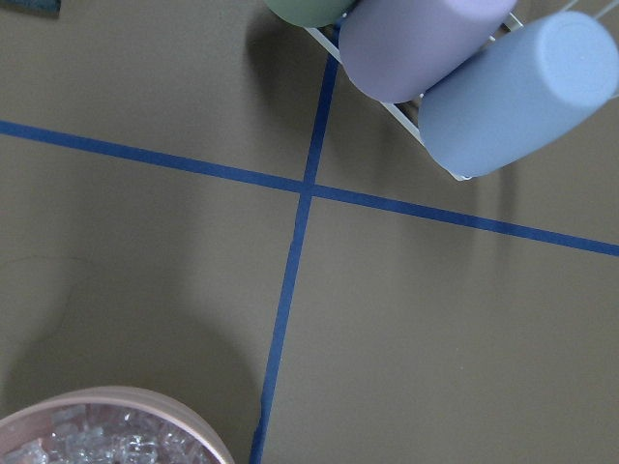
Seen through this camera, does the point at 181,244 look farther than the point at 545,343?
No

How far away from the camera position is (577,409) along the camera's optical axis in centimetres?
40.8

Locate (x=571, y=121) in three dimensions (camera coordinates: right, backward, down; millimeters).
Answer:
(139, -238, -58)

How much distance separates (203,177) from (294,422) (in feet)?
0.717

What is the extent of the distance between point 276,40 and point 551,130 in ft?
0.735

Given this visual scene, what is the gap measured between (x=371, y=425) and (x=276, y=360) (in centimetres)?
10.2

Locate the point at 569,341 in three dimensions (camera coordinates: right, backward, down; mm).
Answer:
(235, -405, 101)

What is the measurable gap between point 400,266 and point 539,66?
0.199 metres

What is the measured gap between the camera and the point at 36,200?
34.7cm

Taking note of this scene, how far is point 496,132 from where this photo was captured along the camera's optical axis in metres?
0.263

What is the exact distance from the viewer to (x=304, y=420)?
37.8 centimetres

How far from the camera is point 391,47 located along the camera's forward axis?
0.263 meters

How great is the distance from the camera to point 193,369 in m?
0.366

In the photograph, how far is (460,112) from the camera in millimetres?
276

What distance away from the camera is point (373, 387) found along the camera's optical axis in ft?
1.261

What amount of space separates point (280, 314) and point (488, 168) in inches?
7.74

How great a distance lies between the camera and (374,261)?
1.250ft

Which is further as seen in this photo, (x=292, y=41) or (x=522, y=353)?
(x=522, y=353)

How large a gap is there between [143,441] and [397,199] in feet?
0.900

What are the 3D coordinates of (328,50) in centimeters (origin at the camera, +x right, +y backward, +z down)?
(1.5, -37.1, -14.9)
